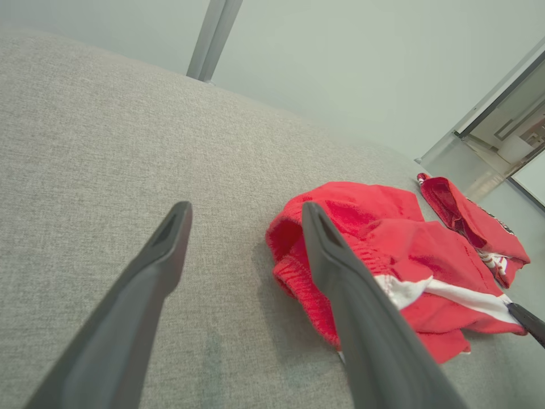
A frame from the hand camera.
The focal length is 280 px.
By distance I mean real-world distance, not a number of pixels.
distance between the spot at pixel (x=419, y=94) and the spot at pixel (x=392, y=78): 15 cm
the spot at pixel (x=310, y=154) observed depth: 36 cm
the spot at pixel (x=419, y=94) camera range: 98 cm
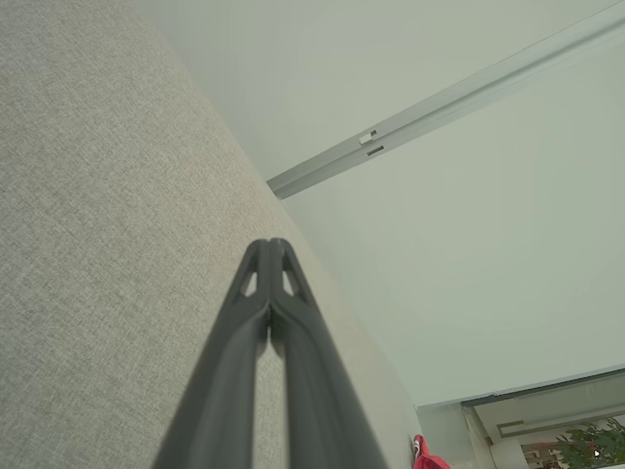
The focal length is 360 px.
distance between the spot at pixel (x=126, y=23) and the spot at pixel (x=174, y=19): 40 cm
the spot at pixel (x=83, y=267) observed depth: 17 cm
the spot at pixel (x=197, y=417) camera range: 5 cm
